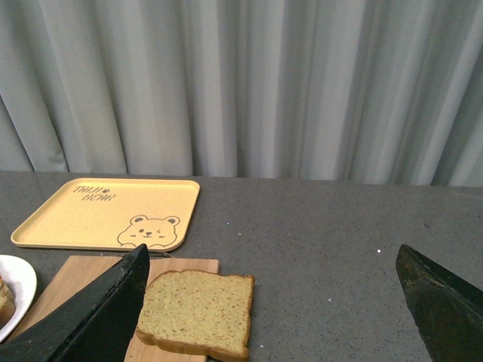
### need to line up on the slice at (195, 313), how much each way
Answer in centimeters.
left: 6.7 and down: 25.6

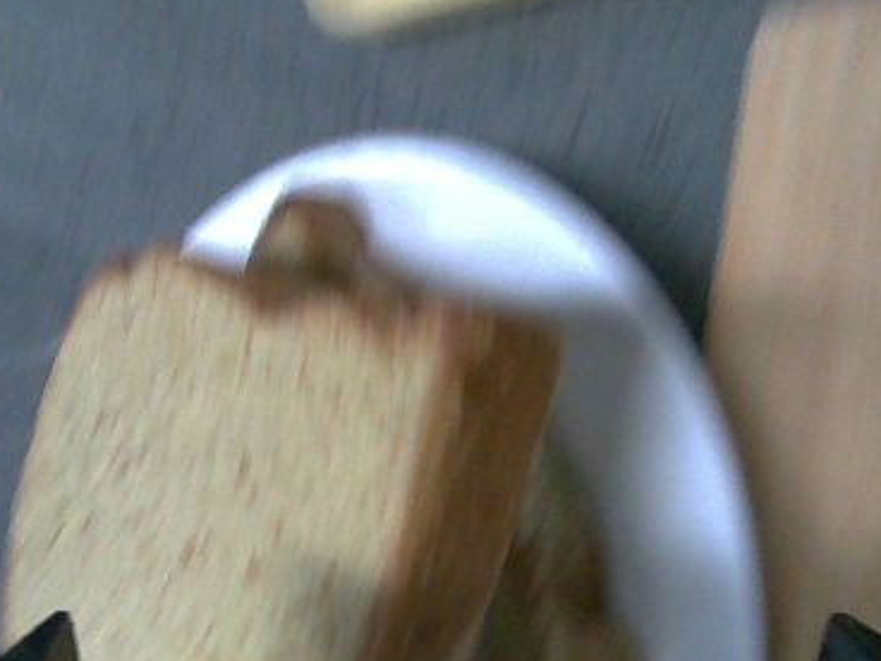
### need to line up on the plate at (463, 216), how much each way
Answer in centimeters.
right: 1.5 and up: 0.9

